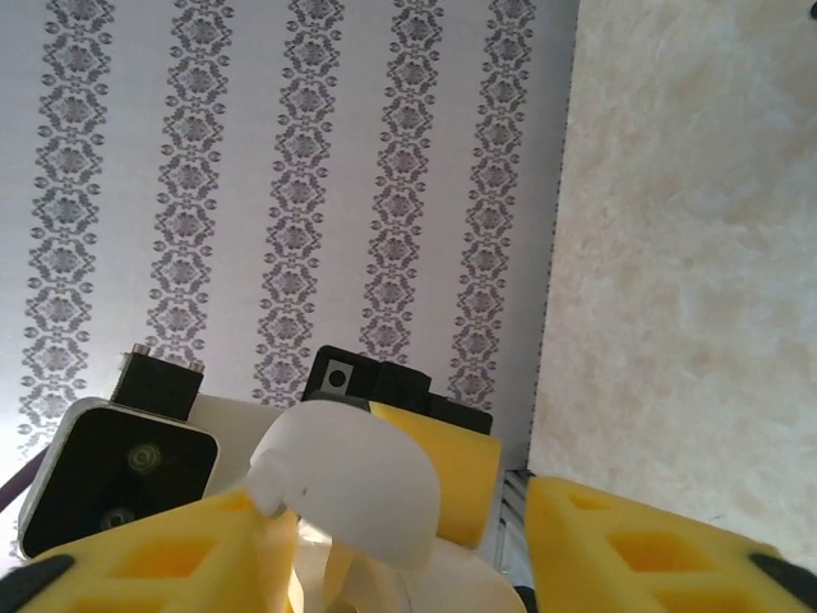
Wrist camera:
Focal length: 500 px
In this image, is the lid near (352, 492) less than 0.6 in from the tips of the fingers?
No.
